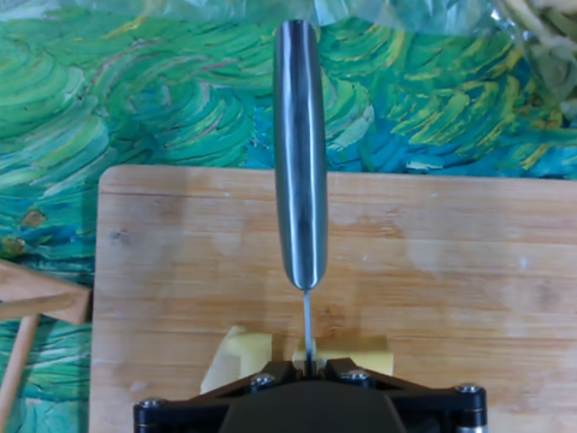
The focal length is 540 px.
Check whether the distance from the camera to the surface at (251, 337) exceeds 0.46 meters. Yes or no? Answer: no
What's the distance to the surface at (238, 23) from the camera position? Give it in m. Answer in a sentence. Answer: From where the picture was taken, the surface at (238, 23) is about 0.334 meters away.
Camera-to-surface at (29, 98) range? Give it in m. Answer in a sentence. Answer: The surface at (29, 98) has a depth from the camera of 0.338 meters.
